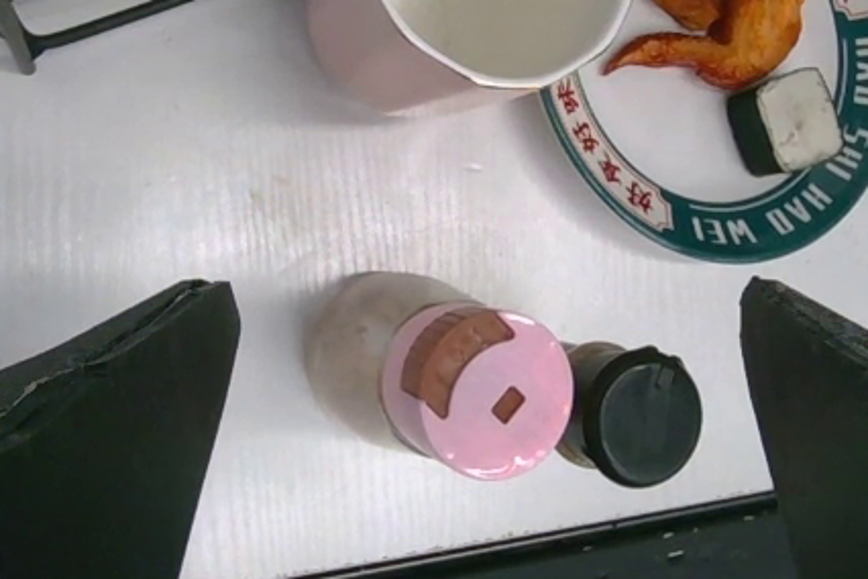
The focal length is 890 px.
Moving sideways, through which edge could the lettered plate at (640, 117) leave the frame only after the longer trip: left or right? left
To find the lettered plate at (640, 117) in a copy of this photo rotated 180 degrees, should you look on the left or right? left
